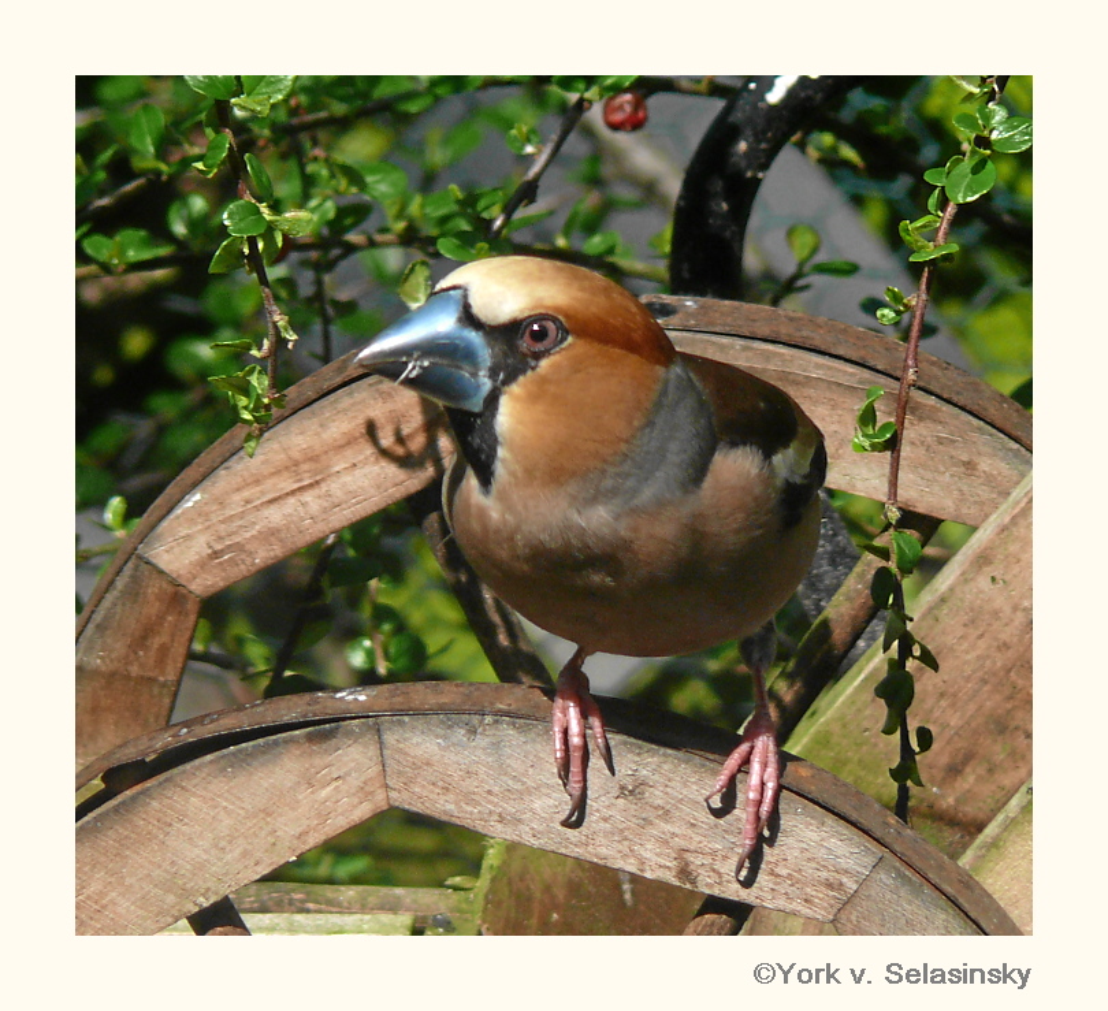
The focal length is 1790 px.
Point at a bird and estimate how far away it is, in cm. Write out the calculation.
Location: (612, 486)
Endpoints: (469, 261), (776, 803)
Apparent size = √((776 − 469)² + (803 − 261)²) = 623 px
Actual size ≈ 12.3 cm
Depth = focal length × actual size / apparent size = 1790 × 12.3 / 623 = 35.3 cm
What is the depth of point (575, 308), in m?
0.33
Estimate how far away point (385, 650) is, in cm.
48.5
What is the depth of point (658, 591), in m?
0.36
